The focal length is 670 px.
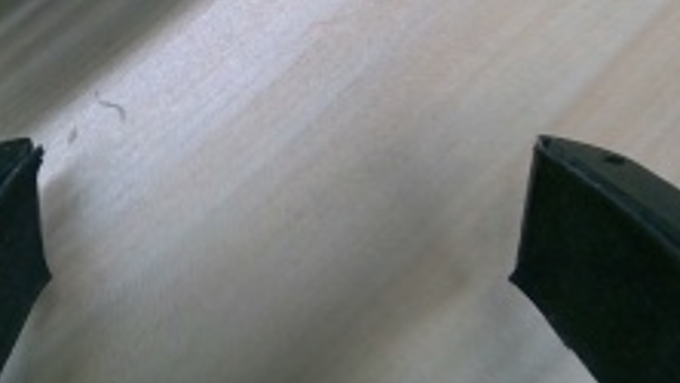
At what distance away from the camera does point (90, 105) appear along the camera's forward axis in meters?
0.109

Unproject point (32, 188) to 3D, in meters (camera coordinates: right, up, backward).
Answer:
(-0.043, 0.000, -0.087)

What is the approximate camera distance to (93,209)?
10.7 centimetres

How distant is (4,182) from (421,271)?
2.79 inches

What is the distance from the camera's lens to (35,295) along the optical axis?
100mm

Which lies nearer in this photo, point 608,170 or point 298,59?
point 608,170

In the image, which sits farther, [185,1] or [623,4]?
[623,4]

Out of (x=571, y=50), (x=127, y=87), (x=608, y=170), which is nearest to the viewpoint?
(x=608, y=170)

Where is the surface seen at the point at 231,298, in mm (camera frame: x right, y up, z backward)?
(-18, -18, -111)

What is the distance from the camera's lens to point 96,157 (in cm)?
10.8

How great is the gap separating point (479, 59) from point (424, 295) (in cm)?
4.4

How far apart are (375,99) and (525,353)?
0.050 m

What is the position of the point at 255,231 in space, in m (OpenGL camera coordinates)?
(-0.015, -0.007, -0.113)

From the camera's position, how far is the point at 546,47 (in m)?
0.132

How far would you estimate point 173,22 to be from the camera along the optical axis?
0.374 feet

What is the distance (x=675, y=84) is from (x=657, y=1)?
17mm

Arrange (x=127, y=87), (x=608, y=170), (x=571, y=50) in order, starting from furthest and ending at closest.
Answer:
(x=571, y=50)
(x=127, y=87)
(x=608, y=170)

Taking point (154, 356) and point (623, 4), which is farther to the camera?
point (623, 4)

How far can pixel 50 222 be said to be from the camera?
105 mm

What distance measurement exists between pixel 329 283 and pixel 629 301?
0.157 ft

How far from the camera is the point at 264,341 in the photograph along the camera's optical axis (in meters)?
0.111

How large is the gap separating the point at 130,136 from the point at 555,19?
83mm

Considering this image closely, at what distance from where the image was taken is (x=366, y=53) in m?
0.123
